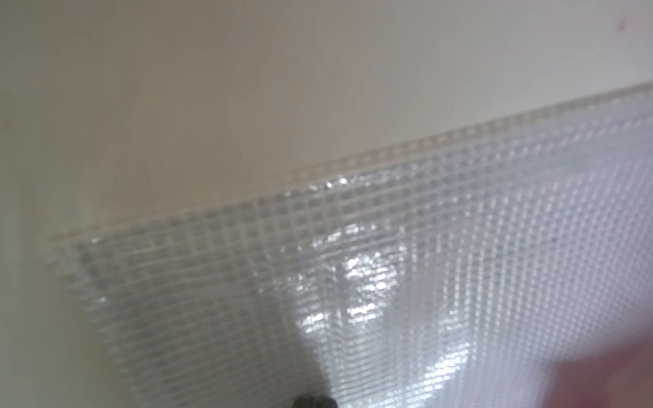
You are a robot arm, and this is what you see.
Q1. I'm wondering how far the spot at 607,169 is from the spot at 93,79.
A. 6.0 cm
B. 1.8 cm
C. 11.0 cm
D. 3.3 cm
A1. C. 11.0 cm

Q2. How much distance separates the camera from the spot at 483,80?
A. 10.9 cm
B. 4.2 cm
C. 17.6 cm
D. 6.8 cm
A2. D. 6.8 cm

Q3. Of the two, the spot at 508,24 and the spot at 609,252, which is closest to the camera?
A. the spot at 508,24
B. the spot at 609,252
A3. A. the spot at 508,24

